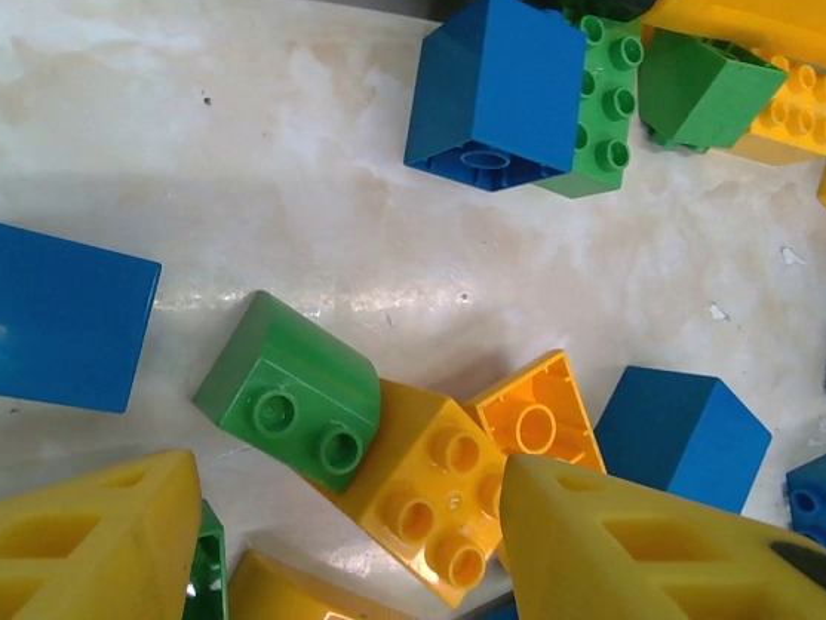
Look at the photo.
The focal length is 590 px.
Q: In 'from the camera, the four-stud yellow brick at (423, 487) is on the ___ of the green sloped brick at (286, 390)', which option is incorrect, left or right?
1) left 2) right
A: 1
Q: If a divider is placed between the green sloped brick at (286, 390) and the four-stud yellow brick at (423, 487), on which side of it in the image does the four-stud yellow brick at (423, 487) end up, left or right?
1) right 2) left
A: 1
